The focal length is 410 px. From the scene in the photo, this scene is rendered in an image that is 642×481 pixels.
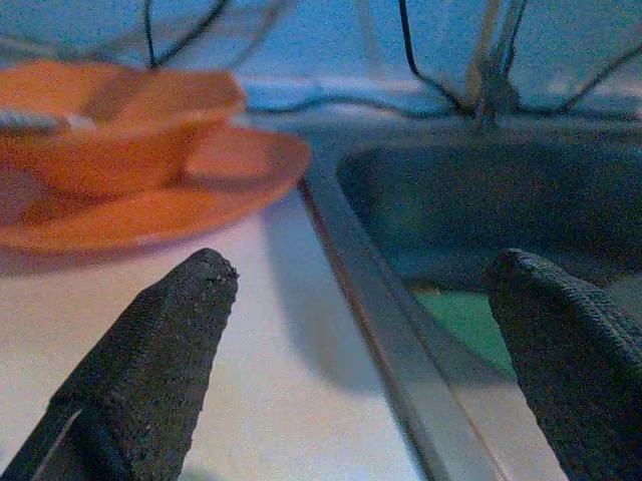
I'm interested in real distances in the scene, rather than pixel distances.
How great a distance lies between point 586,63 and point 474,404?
1.838 ft

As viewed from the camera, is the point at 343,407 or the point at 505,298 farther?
the point at 343,407

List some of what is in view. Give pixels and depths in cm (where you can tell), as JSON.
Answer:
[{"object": "orange plate", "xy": [231, 176], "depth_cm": 29.6}, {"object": "orange bowl", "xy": [110, 124]}]

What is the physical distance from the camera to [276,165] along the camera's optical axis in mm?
307

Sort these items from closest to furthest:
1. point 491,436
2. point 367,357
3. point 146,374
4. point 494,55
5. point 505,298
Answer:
point 146,374 → point 505,298 → point 491,436 → point 367,357 → point 494,55

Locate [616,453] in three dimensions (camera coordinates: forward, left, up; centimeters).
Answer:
(6.0, -4.3, -3.2)

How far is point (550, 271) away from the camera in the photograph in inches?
3.25

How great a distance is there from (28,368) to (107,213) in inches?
4.28

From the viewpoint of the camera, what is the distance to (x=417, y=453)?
0.440 ft

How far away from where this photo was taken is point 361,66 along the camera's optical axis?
18.41 inches

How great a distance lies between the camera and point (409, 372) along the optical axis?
0.159 metres

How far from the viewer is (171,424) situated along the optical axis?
0.068 m

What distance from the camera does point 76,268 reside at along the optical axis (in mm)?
198

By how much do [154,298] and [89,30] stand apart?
0.416 m

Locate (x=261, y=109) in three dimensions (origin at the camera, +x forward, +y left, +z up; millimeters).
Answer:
(457, 74, 151)

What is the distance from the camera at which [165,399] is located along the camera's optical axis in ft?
0.219

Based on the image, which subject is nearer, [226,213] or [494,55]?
[226,213]

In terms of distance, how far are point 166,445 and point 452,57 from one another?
0.524 m
